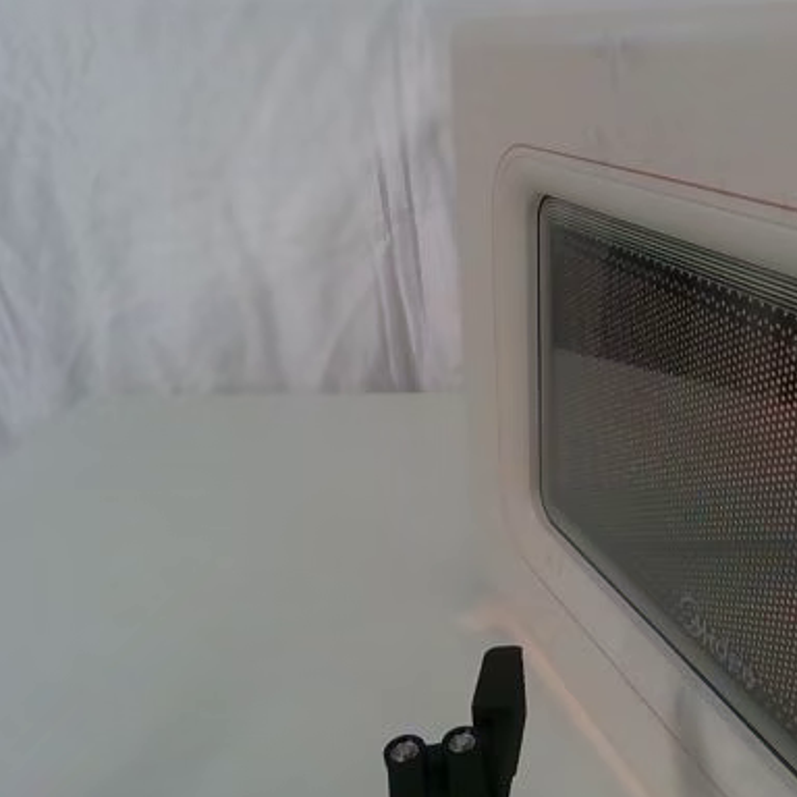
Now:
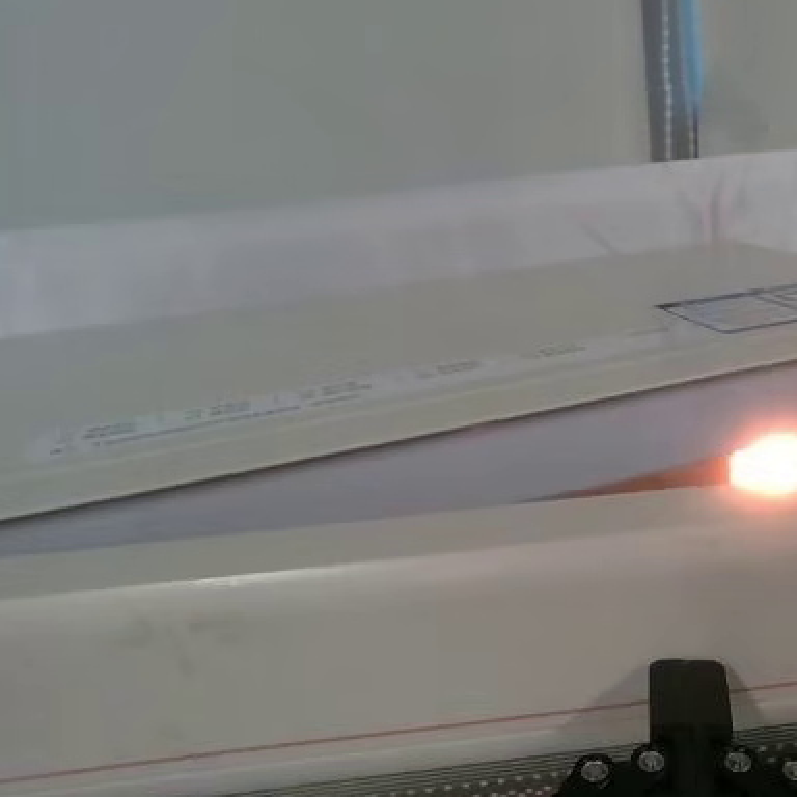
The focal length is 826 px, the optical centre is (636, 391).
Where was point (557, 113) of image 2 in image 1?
out of view
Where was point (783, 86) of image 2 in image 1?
out of view
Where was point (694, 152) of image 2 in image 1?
out of view
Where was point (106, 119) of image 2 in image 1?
out of view
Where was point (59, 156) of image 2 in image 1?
out of view
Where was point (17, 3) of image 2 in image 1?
out of view
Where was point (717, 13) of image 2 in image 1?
out of view
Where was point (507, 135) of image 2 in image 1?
out of view
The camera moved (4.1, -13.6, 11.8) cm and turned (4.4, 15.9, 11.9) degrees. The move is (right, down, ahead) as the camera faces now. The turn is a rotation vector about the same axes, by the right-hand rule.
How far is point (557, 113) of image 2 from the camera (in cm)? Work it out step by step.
Same point in image 1: out of view, so can't triangulate
Estimated depth ≈ 79.2 cm
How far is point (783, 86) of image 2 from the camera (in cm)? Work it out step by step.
Same point in image 1: out of view, so can't triangulate
Estimated depth ≈ 87.2 cm
